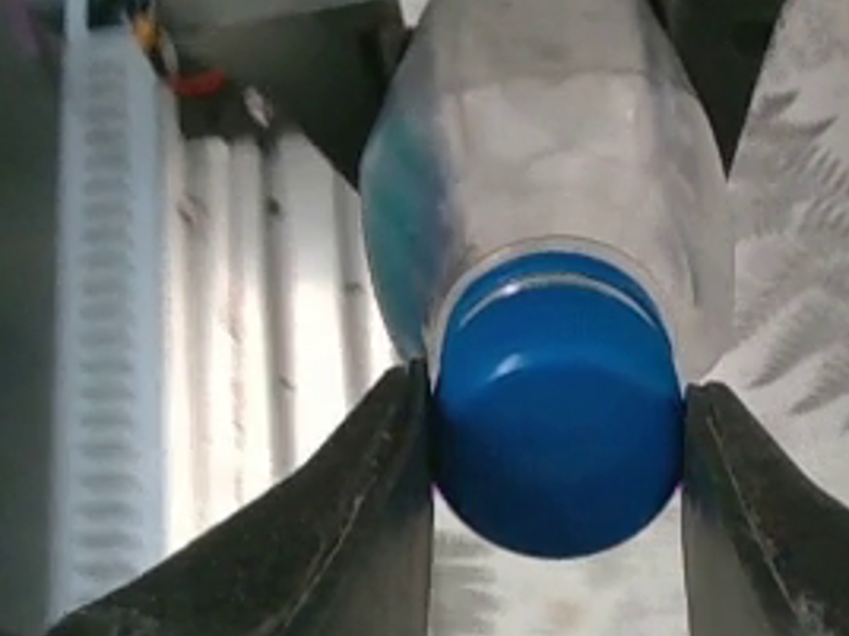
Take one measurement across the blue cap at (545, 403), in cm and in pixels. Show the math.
Physical size ~ 2.9 cm
Edge pixels: (432, 403), (682, 403)
Size in the image = 682 - 432 = 250 px
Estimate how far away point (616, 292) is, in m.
0.152
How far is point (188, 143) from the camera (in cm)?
51.6
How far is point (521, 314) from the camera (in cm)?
14.5
